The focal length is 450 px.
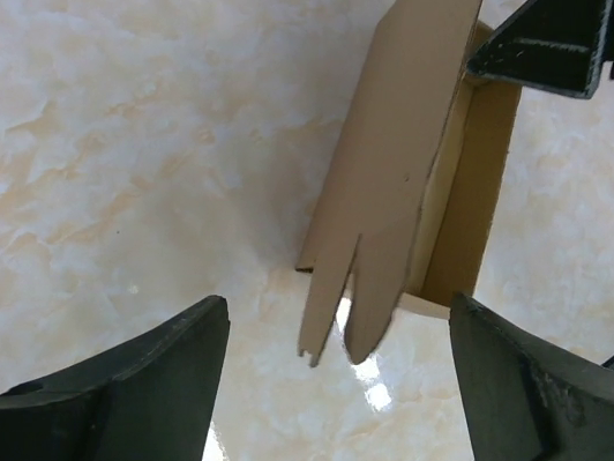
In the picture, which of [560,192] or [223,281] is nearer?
[223,281]

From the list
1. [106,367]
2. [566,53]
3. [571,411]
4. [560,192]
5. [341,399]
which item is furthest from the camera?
[560,192]

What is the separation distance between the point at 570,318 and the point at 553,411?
325 millimetres

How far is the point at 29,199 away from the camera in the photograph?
0.784ft

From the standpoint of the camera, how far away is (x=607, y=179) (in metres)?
0.374

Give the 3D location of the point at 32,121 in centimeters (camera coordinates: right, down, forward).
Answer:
(-14.2, -5.6, 24.3)

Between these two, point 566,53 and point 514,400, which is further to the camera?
point 566,53

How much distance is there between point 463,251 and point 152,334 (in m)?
0.214

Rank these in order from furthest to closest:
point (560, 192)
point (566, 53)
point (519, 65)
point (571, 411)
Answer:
point (560, 192) > point (519, 65) > point (566, 53) > point (571, 411)

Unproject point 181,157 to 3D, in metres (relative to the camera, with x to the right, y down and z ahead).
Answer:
(-0.072, -0.041, 0.265)

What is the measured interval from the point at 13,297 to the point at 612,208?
0.437m

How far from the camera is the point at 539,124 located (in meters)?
0.355

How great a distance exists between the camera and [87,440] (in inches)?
2.70

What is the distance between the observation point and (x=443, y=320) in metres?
0.309

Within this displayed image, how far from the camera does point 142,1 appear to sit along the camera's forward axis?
267mm

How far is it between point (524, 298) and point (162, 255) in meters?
0.262

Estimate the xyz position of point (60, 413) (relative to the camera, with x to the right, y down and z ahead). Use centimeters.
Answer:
(-3.4, 2.5, 6.2)

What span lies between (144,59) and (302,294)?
0.164m

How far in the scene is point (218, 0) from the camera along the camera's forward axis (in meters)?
0.281

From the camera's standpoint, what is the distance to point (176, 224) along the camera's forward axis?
260mm

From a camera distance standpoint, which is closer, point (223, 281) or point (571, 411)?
point (571, 411)

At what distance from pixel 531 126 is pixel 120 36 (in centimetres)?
29.9

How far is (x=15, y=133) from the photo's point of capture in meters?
0.240
